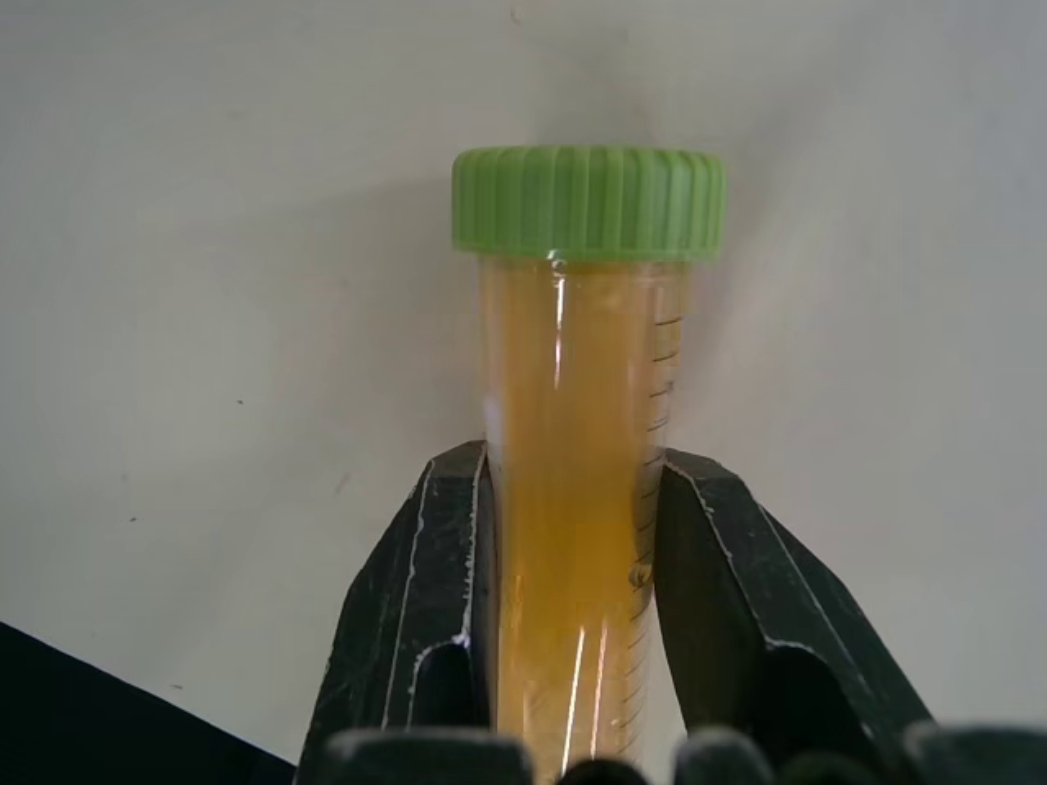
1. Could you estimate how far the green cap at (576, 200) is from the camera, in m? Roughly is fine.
0.07 meters or so.
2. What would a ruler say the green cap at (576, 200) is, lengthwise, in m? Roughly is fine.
Probably 0.03 meters.
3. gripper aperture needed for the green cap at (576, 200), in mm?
Just about 12 millimeters.
